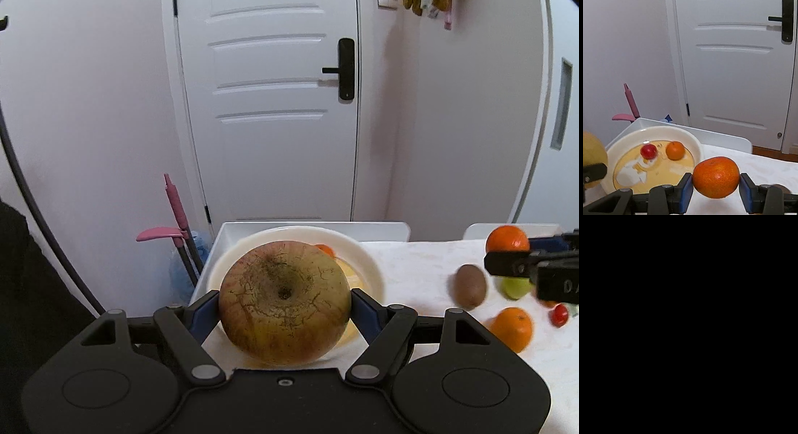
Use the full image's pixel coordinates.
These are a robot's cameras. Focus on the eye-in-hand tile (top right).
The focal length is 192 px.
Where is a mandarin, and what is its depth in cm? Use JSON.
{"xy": [716, 177], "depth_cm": 12.5}
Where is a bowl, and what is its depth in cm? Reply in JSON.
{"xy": [696, 144], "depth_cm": 35.7}
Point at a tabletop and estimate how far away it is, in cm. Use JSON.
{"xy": [776, 172], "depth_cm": 33.1}
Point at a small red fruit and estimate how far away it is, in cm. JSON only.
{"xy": [648, 151], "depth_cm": 35.6}
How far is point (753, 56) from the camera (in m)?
1.084
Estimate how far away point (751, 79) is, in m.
1.180
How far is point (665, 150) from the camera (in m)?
0.358
